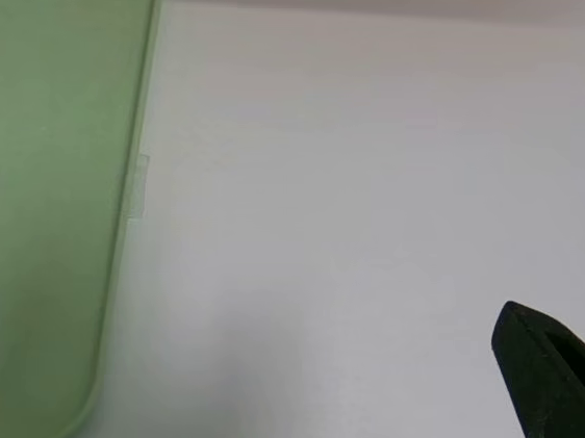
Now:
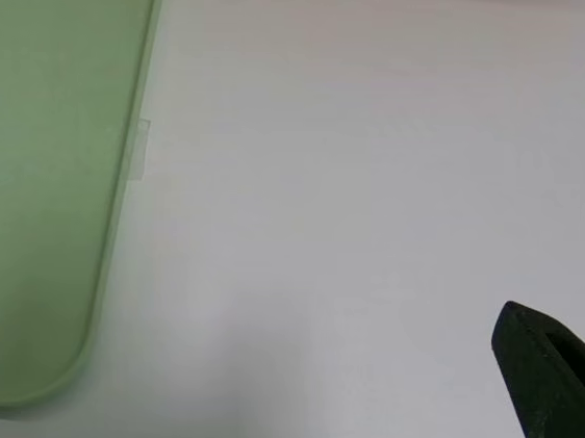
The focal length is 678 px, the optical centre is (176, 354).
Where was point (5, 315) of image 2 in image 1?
[11, 357]
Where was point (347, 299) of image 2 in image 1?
[353, 330]
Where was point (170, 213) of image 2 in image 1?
[173, 247]
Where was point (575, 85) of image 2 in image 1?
[580, 101]
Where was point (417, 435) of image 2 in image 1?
out of view
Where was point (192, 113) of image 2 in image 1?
[192, 143]
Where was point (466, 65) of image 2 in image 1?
[469, 83]
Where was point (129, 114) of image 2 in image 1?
[129, 146]
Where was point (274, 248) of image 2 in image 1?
[279, 279]
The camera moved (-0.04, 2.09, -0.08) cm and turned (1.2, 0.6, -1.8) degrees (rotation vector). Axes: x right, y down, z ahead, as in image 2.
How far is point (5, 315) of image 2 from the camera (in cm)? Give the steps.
In image 1: (11, 357)
Lens distortion: small
With the camera's turn undone = (11, 357) rotated by (-1.2, -0.6, 1.8) degrees = (3, 366)
Disparity in y = 366 − 315 = 51 px
Pixels from centre = 366 − 354 = 12 px
Depth = (focal length × move down − pixels from centre × move ahead) ÷ disparity = (678 × 2.09 − 12 × (-0.08)) ÷ 51 = (1417.02 − (-0.96)) ÷ 51 = 1417.98 ÷ 51 = 27.8 cm
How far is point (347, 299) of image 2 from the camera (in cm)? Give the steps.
In image 1: (353, 330)
Lens distortion: small
With the camera's turn undone = (353, 330) rotated by (-1.2, -0.6, 1.8) degrees = (346, 350)
Disparity in y = 350 − 299 = 51 px
Pixels from centre = 350 − 354 = -4 px
Depth = (focal length × move down − pixels from centre × move ahead) ÷ disparity = (678 × 2.09 − (-4) × (-0.08)) ÷ 51 = (1417.02 − 0.32) ÷ 51 = 1416.7 ÷ 51 = 27.8 cm
